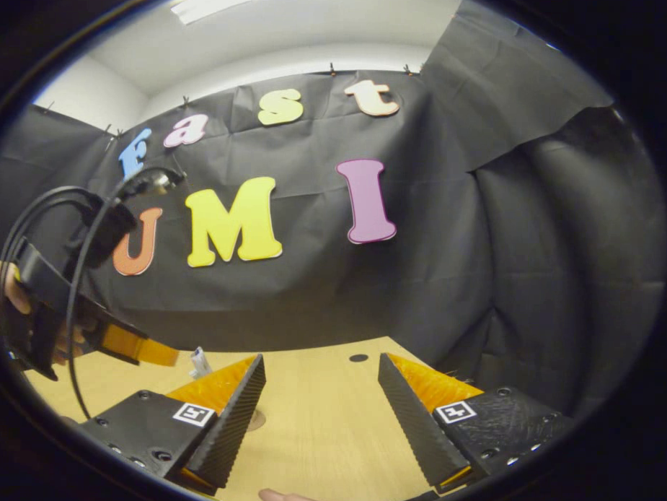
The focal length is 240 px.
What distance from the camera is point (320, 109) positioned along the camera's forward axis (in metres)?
0.833

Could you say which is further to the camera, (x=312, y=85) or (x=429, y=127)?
(x=312, y=85)

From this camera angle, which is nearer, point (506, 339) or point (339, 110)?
point (506, 339)

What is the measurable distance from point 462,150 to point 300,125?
2.128 feet

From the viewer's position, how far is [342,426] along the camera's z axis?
29.5 cm

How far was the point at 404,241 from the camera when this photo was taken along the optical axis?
71.4cm

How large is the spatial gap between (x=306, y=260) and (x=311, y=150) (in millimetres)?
468

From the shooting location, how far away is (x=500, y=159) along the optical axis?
541 millimetres

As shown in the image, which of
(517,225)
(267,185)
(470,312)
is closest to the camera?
(517,225)

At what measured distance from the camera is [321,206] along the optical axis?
734 millimetres

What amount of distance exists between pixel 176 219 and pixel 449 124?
115.9 cm

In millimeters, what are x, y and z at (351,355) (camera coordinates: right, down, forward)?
(56, 348, 616)

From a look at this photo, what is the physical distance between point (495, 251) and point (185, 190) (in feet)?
3.873

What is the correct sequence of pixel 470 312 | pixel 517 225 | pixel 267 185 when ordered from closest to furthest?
pixel 517 225, pixel 470 312, pixel 267 185

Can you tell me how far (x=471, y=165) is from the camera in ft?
2.206

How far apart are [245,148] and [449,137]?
81.4cm

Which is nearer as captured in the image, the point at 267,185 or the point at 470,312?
the point at 470,312

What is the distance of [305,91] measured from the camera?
0.852 metres

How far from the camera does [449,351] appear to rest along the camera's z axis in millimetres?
667

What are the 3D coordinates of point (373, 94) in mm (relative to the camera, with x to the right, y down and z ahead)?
(191, -791, 807)

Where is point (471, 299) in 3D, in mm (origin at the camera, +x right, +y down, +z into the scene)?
(462, 180, 660)

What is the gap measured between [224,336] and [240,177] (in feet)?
2.141

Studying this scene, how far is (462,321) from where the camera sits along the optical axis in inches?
26.02
